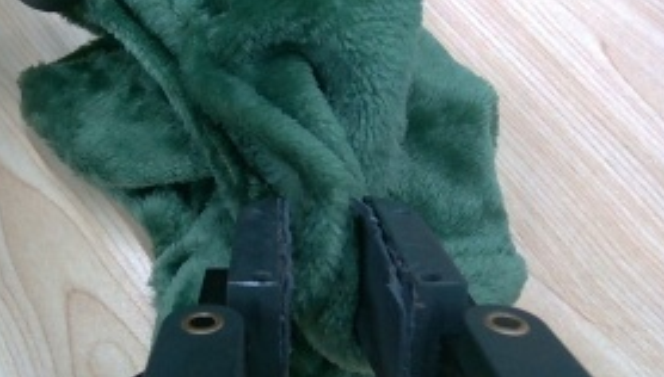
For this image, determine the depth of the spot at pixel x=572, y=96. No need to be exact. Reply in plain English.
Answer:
The range from the camera to the spot at pixel x=572, y=96 is 22 centimeters.
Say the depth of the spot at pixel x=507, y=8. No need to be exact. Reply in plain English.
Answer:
From the lens, the spot at pixel x=507, y=8 is about 23 centimeters away.
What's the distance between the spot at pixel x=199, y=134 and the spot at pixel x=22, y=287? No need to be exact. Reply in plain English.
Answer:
The segment joining the spot at pixel x=199, y=134 and the spot at pixel x=22, y=287 has a length of 8 centimeters.
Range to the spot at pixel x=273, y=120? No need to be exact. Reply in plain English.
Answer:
Looking through the camera, the spot at pixel x=273, y=120 is about 10 centimeters away.
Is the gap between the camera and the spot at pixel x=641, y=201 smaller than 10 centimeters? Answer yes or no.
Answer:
no
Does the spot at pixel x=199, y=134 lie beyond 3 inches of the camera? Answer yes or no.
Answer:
yes
